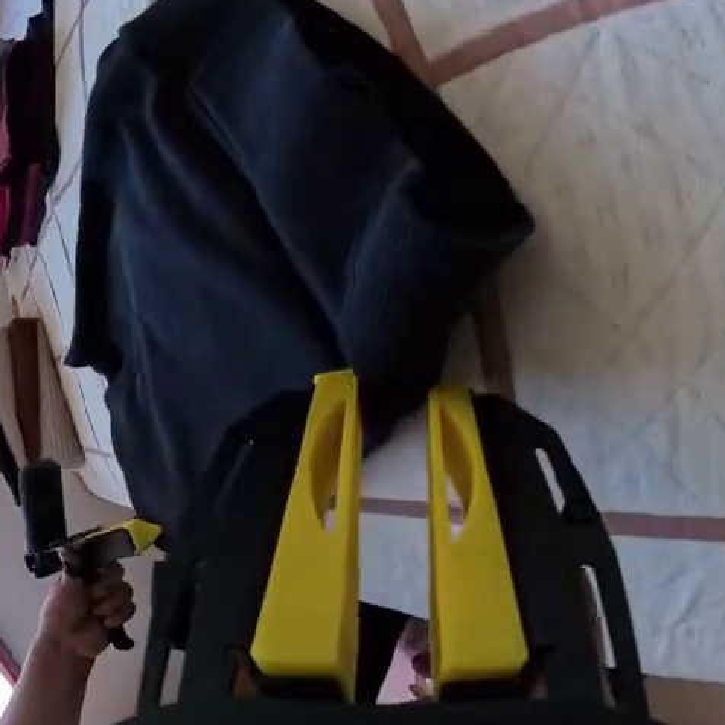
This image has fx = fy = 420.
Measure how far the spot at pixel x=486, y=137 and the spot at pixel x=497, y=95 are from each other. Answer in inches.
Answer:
about 0.6 in
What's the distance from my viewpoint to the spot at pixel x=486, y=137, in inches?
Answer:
about 4.7 in
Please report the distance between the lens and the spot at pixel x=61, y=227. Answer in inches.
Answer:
about 16.7 in
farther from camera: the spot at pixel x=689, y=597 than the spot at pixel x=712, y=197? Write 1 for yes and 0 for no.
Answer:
1
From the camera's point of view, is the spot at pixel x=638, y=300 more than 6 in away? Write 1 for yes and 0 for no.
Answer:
0
